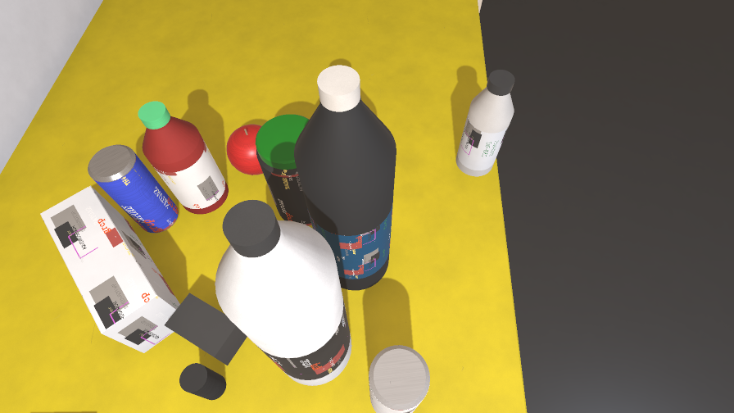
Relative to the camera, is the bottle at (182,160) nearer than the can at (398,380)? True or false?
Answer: False
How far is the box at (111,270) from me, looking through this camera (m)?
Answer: 0.465
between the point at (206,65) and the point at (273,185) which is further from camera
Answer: point at (206,65)
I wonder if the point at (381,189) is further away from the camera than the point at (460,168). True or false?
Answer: False
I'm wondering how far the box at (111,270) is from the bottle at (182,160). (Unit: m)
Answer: 0.143
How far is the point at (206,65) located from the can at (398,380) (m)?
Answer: 0.642
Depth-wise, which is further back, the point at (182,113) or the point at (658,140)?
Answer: point at (658,140)
